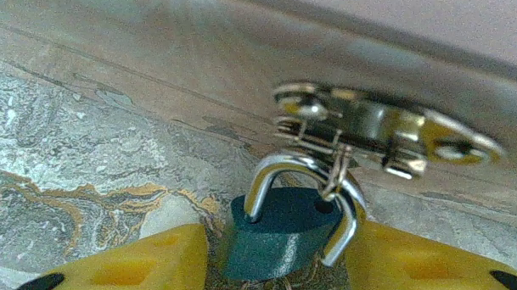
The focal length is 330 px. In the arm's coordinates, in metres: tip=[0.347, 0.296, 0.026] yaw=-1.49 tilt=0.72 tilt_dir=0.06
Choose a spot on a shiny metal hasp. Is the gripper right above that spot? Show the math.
Shiny metal hasp: pixel (374, 121)
Where the gripper would land: (276, 238)
Offset right in the picture: about 0.013 m
Offset up in the picture: about 0.020 m
Picture right, in the arm's axes = (cos(yaw), sin(yaw)) = (cos(-1.49), sin(-1.49)) = (0.081, -0.997)
Picture up, in the arm's axes = (-sin(yaw), cos(yaw)) = (0.997, 0.081)
Move = offset right * picture right + offset up * picture up = 0.013 * (0.081, -0.997) + 0.020 * (0.997, 0.081) = (0.021, -0.011) m
Goal = tip + move = (0.347, 0.296) + (0.021, -0.011) = (0.368, 0.285) m
Distance to move = sqrt(0.021^2 + (-0.011)^2) = 0.024 m
Lined up (within 0.02 m)? 0.024 >= 0.02, so no
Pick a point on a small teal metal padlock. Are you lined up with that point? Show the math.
Small teal metal padlock: pixel (278, 237)
Where the gripper would land: (276, 238)
Offset right in the picture: about -0.001 m
Offset up in the picture: about 0.002 m
Picture right, in the arm's axes = (cos(yaw), sin(yaw)) = (cos(-1.49), sin(-1.49)) = (0.081, -0.997)
Picture up, in the arm's axes = (-sin(yaw), cos(yaw)) = (0.997, 0.081)
Move = offset right * picture right + offset up * picture up = -0.001 * (0.081, -0.997) + 0.002 * (0.997, 0.081) = (0.002, 0.001) m
Goal = tip + move = (0.347, 0.296) + (0.002, 0.001) = (0.349, 0.297) m
Distance to move = sqrt(0.002^2 + 0.001^2) = 0.002 m
Lined up (within 0.02 m)? 0.002 < 0.02, so yes
